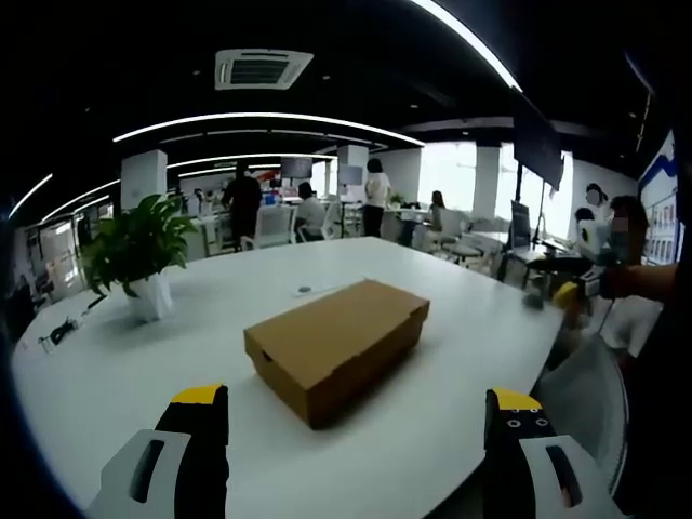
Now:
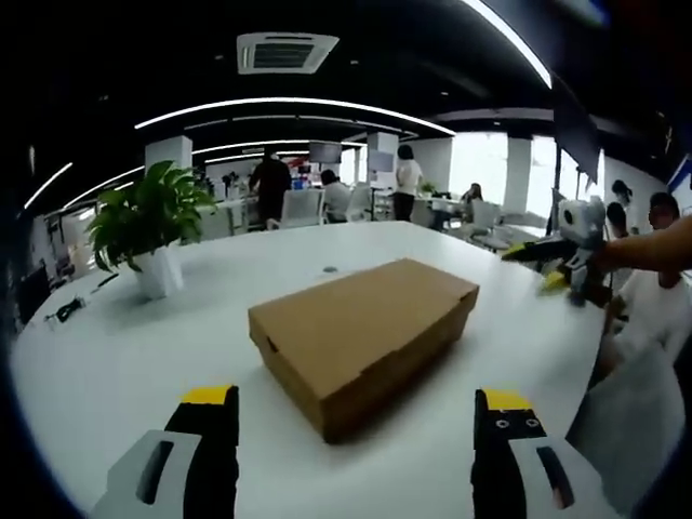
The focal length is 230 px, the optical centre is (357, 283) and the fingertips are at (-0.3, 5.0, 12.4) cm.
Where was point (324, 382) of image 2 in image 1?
[309, 377]
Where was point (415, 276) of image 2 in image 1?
[376, 295]
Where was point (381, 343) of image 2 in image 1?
[348, 349]
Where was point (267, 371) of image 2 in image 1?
[259, 378]
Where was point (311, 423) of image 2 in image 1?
[299, 415]
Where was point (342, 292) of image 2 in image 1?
[318, 312]
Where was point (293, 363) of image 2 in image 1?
[283, 366]
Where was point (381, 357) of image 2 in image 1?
[346, 360]
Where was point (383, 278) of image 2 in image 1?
[350, 298]
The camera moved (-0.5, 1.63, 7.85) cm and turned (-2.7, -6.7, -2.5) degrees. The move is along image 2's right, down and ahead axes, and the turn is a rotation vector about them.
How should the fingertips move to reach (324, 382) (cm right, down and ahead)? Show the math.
Same point in image 1: (309, 377)
Lens distortion: too large to triangulate
Estimated depth ≈ 16.7 cm
Right of the camera ≈ -2.6 cm
Down from the camera ≈ 7.7 cm
From the fingertips = (right, down, depth) - fingertips = (-2.6, 7.7, 16.7) - (-0.3, 5.0, 12.4) = (-2.3, 2.7, 4.3) cm
Between the fingers? no
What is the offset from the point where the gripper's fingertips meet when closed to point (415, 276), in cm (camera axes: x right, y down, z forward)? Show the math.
Same point in image 1: (376, 295)
Lens distortion: too large to triangulate
Estimated depth ≈ 35.5 cm
Right of the camera ≈ 9.2 cm
Down from the camera ≈ -1.1 cm
From the fingertips = (right, down, depth) - fingertips = (9.2, -1.1, 35.5) - (-0.3, 5.0, 12.4) = (9.5, -6.1, 23.1) cm
Between the fingers? no
